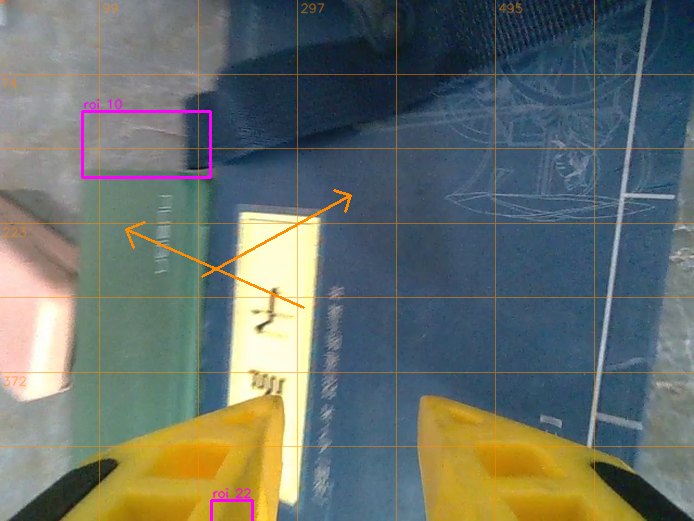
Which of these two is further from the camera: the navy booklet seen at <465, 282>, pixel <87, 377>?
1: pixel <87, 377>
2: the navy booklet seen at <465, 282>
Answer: 1
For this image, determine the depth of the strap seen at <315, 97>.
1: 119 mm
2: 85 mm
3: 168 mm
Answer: 1
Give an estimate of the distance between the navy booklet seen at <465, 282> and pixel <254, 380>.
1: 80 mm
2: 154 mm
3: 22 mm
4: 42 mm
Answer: 1
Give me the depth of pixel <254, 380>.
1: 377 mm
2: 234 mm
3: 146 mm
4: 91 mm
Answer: 3
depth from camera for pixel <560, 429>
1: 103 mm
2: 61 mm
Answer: 1
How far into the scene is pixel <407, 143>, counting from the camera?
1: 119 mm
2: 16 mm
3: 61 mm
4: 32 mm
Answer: 1
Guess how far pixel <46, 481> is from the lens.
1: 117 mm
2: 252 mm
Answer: 2
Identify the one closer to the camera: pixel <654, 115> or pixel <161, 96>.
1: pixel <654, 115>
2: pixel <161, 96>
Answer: 1
